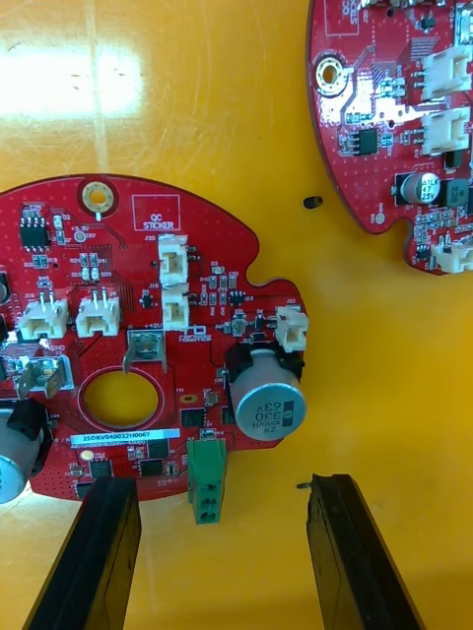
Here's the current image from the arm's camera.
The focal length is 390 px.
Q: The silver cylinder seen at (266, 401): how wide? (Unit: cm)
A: 1.5 centimeters
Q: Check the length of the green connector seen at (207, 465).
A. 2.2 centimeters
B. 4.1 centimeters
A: A. 2.2 centimeters
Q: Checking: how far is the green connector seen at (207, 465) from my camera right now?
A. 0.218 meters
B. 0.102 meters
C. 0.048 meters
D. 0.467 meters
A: B. 0.102 meters
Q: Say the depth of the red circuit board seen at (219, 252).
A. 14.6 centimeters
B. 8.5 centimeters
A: B. 8.5 centimeters
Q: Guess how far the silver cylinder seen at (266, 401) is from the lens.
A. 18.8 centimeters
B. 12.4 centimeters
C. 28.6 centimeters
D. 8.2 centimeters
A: D. 8.2 centimeters
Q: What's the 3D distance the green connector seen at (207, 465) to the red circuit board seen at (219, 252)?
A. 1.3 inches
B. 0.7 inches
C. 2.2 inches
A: C. 2.2 inches
